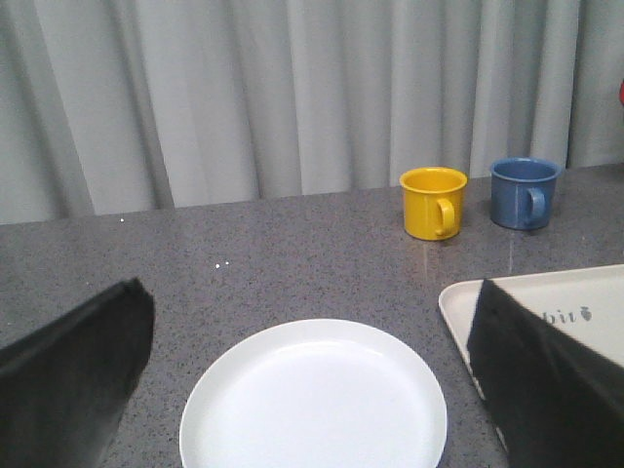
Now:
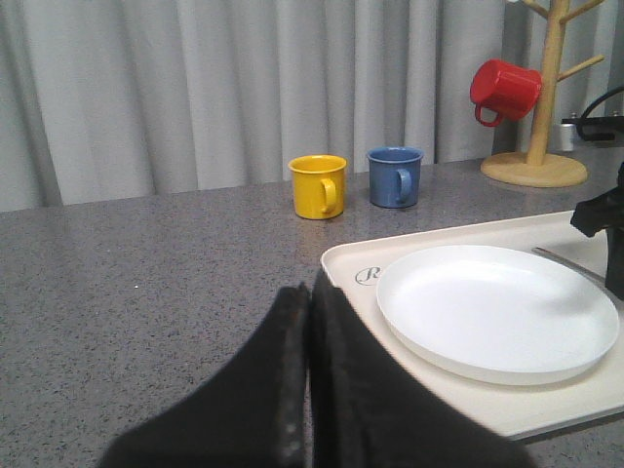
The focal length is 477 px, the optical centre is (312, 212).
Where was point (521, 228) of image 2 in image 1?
out of view
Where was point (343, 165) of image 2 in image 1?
[463, 183]
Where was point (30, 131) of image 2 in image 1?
[145, 134]
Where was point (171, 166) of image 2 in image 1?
[275, 169]
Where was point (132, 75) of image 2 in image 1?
[240, 79]
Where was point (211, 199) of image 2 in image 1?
[315, 206]
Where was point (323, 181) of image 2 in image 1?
[439, 202]
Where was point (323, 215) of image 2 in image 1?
[437, 237]
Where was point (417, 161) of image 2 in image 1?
[553, 179]
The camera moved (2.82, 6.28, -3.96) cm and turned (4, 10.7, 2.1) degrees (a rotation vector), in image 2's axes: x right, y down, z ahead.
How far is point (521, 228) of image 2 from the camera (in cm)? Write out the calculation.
Same point in image 1: out of view, so can't triangulate
Depth ≈ 57.0 cm
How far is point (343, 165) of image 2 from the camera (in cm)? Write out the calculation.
Same point in image 1: (463, 183)
Lens distortion: small
Without the rotation = (463, 183) rotated by (-4, -10.7, -2.1) degrees = (369, 213)
Shift in y = 213 - 165 = 48 px
Pixels from centre = 213 - 212 = 1 px
Depth = (focal length * move down - pixels from centre * move ahead) / shift = (477 * 6.28 - 1 * (-3.96)) / 48 = (2995.56 - (-3.96)) / 48 = 2999.52 / 48 = 62.5 cm
